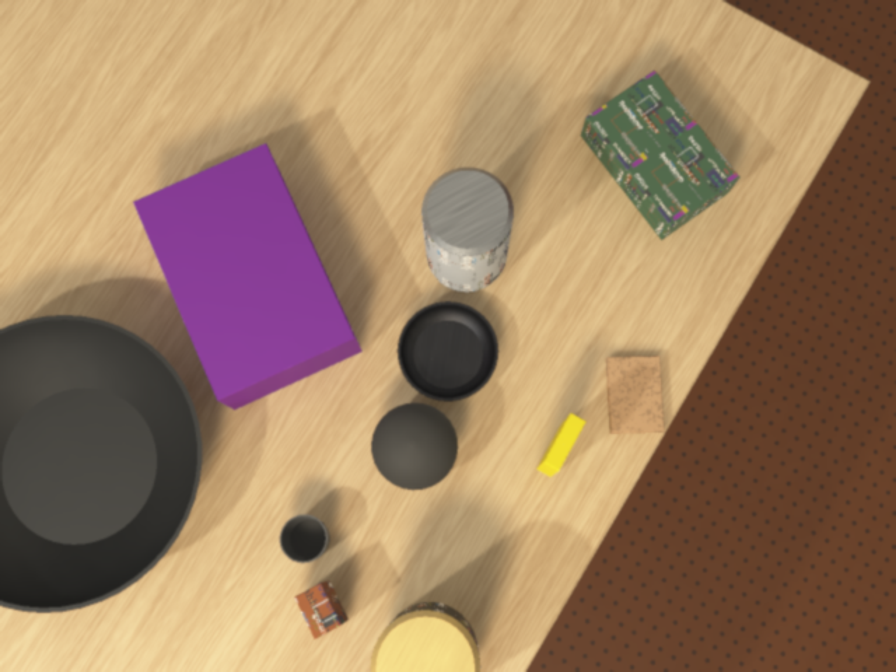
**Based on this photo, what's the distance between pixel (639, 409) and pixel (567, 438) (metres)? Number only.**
0.098

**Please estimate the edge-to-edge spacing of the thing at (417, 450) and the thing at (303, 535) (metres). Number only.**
0.057

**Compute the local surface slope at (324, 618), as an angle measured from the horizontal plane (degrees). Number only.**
0

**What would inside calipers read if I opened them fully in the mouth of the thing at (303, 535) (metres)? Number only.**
0.034

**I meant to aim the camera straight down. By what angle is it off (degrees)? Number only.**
11

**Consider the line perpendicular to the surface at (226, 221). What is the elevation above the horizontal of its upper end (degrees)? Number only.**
90

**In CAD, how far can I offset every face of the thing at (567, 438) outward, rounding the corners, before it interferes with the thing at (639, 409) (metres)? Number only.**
0.027

